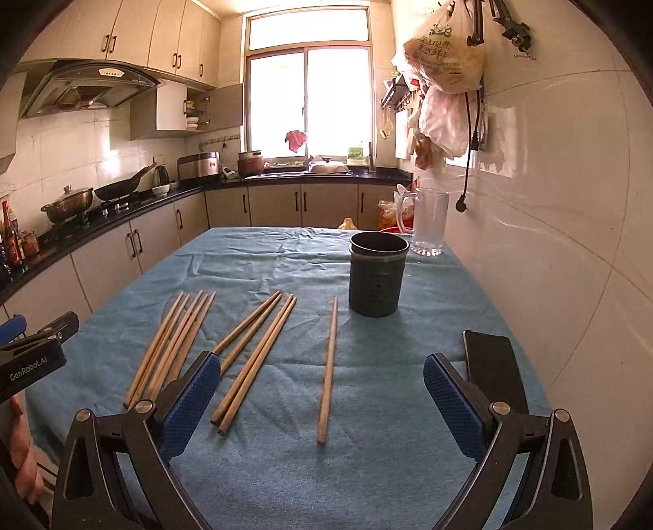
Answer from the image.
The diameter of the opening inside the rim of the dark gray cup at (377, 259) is 72 millimetres.
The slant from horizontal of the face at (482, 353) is 1 degree.
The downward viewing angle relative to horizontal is 25 degrees.
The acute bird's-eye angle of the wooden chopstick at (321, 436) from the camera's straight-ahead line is 4 degrees.
